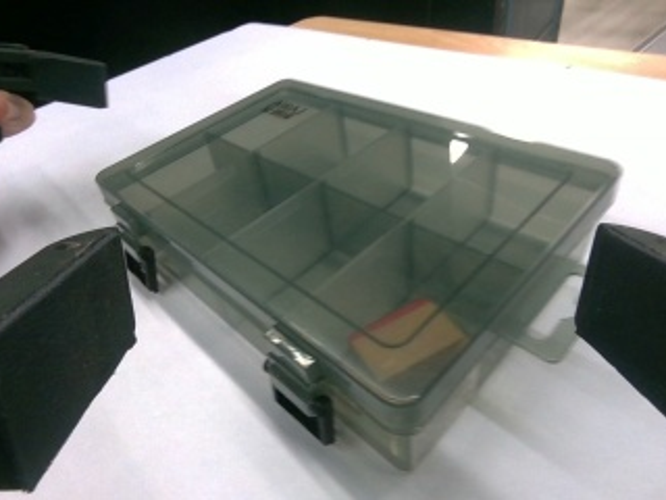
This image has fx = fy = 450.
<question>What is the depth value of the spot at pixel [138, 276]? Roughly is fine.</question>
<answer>It's about 0.22m away.</answer>
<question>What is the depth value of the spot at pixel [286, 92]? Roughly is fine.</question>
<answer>It's about 0.28m away.</answer>
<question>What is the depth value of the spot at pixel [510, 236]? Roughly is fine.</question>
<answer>It's about 0.16m away.</answer>
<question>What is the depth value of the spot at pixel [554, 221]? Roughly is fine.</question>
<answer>It's about 0.16m away.</answer>
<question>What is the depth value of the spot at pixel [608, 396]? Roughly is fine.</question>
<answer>It's about 0.15m away.</answer>
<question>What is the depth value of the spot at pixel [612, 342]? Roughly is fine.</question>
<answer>It's about 0.08m away.</answer>
